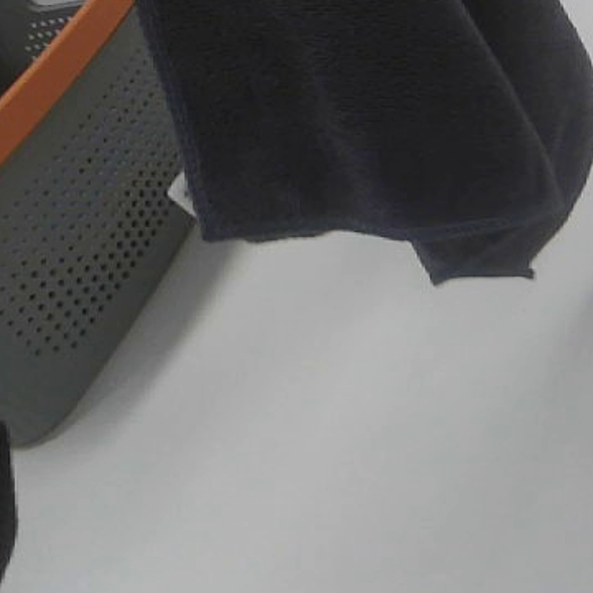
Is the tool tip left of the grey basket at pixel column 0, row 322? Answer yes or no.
No
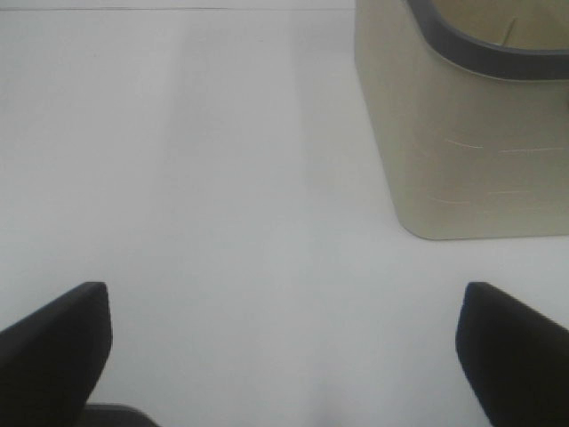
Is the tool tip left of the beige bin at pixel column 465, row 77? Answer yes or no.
Yes
